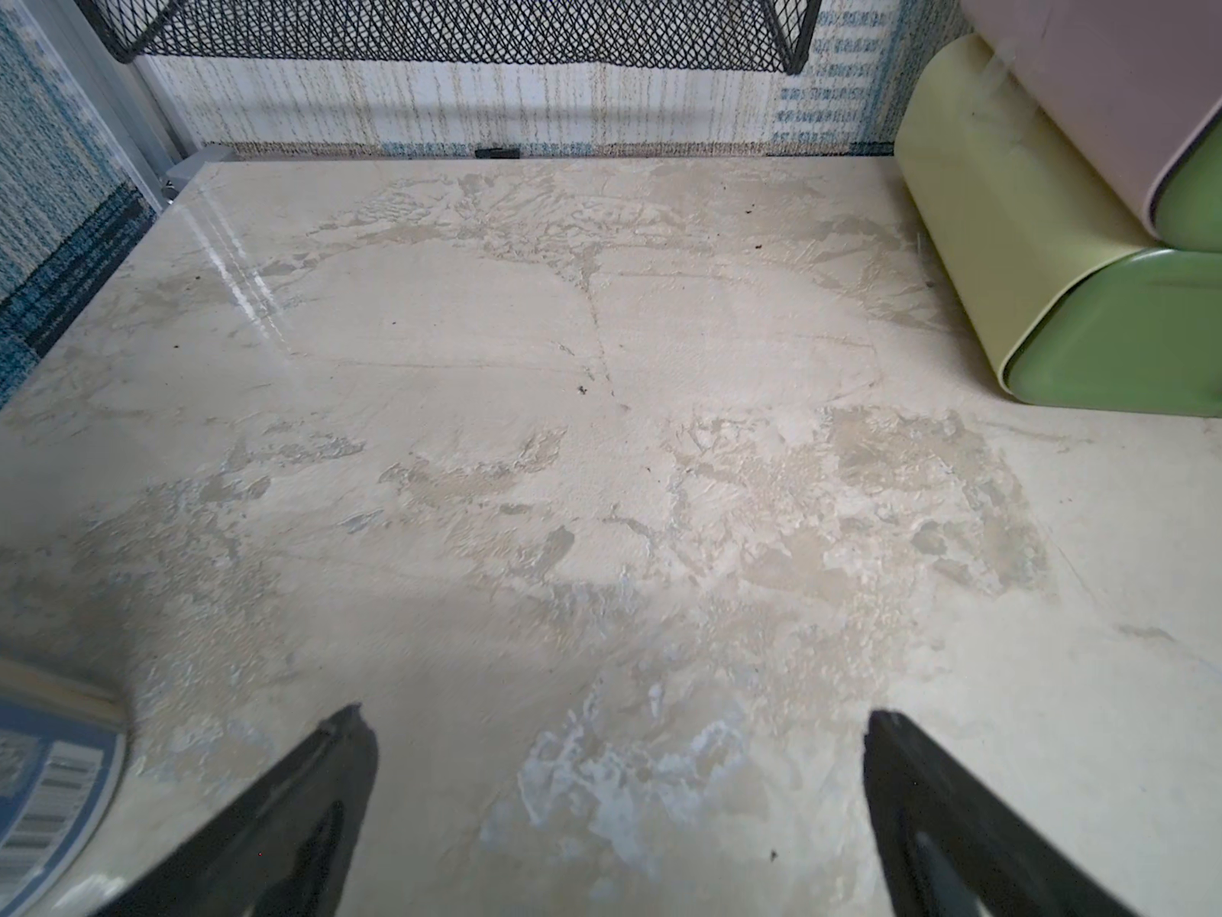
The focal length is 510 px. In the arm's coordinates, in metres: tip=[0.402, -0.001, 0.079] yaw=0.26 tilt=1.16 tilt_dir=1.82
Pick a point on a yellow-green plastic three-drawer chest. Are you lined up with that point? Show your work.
Yellow-green plastic three-drawer chest: pixel (1184, 342)
Where the gripper would land, going straight down: (618, 790)
Error right in the image ≈ 0.211 m
Error up in the image ≈ 0.125 m
Image right, in the arm's axes = (cos(yaw), sin(yaw)) = (cos(0.26), sin(0.26)) = (0.966, 0.257)
Image up, in the arm's axes = (-sin(yaw), cos(yaw)) = (-0.257, 0.966)
Move = error right × image right + error up × image up = 0.211 × (0.966, 0.257) + 0.125 × (-0.257, 0.966) = (0.172, 0.175) m
Target = tip + move = (0.402, -0.001) + (0.172, 0.175) = (0.574, 0.174) m
Distance to move = √(0.172² + 0.175²) = 0.245 m
Lined up (within 0.02 m)? 0.245 ≥ 0.02, so no
